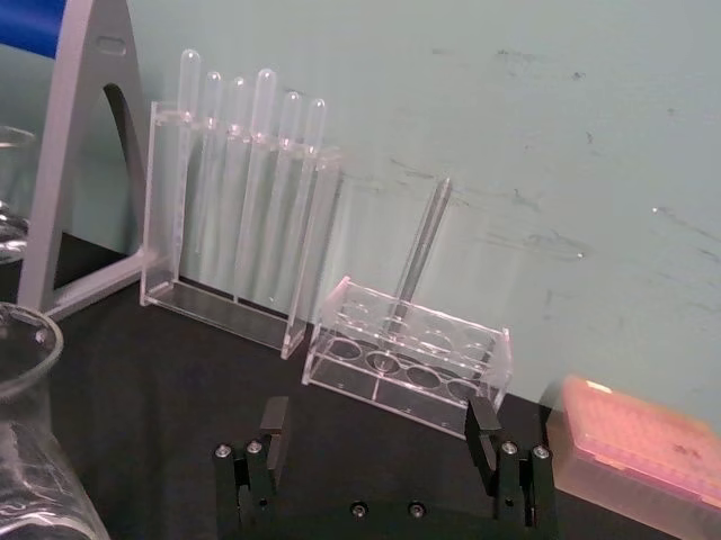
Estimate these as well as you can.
> Is the camera more than 16 cm away from pixel (531, 429)?
yes
> At what distance from the camera does pixel (559, 125) appear? Measure in centimetres.
34.1
> what depth is pixel (499, 387) at
Measure in centimetres.
33.8
> Depth estimate for pixel (691, 509), please. Measure in centimetres.
30.5
> What depth does the camera see pixel (624, 96) at? Measure in centimetres.
32.3
> which is nearer, pixel (541, 288) or pixel (97, 376)
pixel (97, 376)
